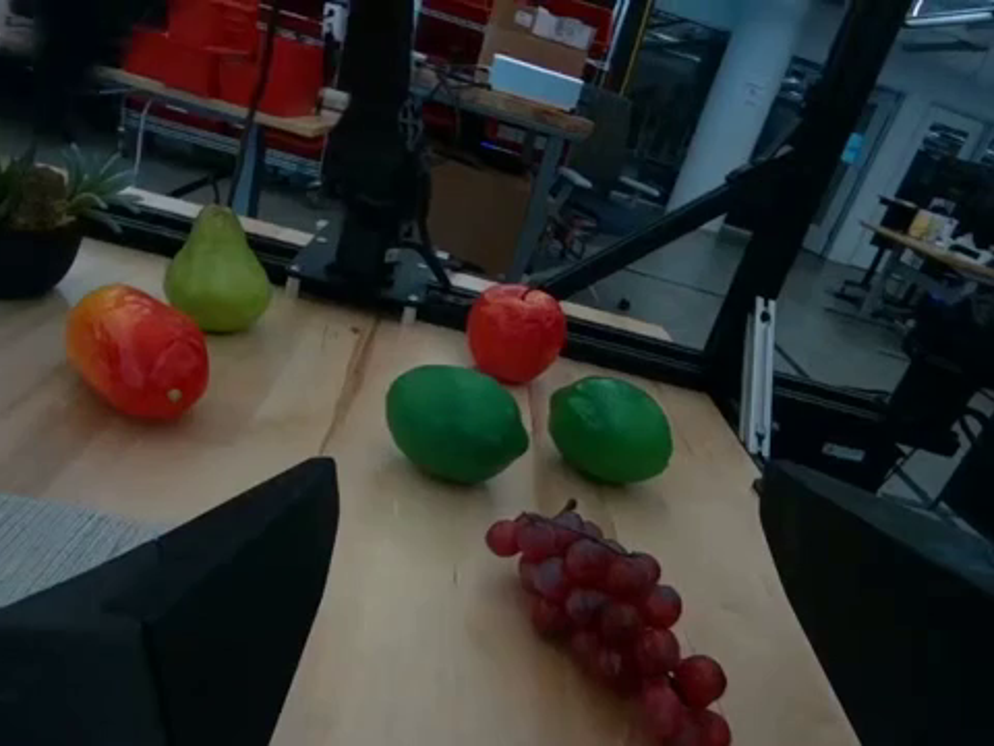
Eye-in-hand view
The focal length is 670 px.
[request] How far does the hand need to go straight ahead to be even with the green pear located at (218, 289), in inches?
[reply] 14.8 inches.
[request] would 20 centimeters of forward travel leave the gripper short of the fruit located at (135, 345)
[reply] yes
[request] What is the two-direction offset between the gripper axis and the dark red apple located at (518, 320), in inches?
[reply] Shift 0.1 inches right and 3.3 inches down.
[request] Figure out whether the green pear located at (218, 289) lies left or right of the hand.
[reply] From what I can see, left.
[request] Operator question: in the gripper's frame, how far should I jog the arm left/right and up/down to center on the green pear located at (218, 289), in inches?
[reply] It's 8.4 inches left and 1.9 inches down.
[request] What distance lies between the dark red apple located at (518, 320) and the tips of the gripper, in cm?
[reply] The gap is 43.0 centimeters.
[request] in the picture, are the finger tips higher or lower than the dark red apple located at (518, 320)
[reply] The finger tips are lower in the picture.
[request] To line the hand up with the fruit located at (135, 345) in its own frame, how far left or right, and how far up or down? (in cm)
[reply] Go 21.1 centimeters left and 5.1 centimeters down.
